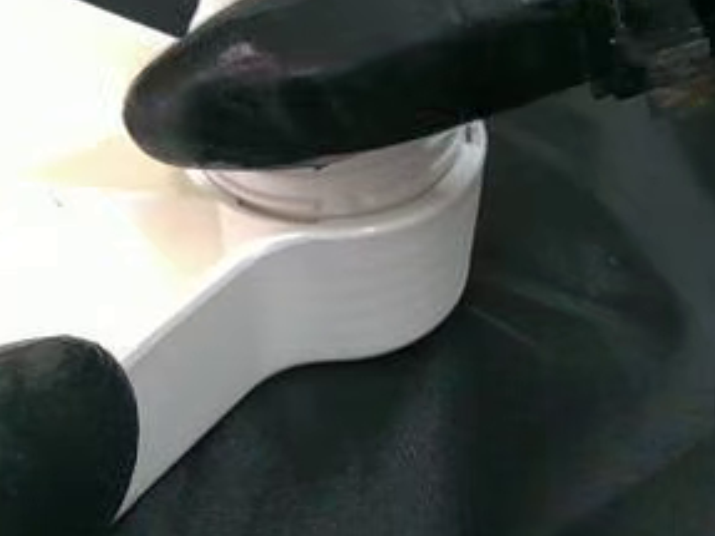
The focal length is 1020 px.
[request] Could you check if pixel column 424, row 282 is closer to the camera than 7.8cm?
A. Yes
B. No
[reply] B
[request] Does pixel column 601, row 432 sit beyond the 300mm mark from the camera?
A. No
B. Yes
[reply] A
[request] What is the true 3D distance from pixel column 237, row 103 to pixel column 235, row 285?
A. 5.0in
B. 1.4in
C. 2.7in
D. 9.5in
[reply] B
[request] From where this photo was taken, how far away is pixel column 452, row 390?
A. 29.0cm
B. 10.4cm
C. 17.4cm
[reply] C
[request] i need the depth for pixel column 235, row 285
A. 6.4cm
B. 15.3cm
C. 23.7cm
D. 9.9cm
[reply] B
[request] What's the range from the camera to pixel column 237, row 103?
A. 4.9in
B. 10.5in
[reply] A
